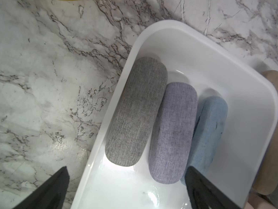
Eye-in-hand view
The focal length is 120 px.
the grey case at column 134, row 111 depth estimate ... 17cm
the grey case at column 134, row 111 L/R ... right
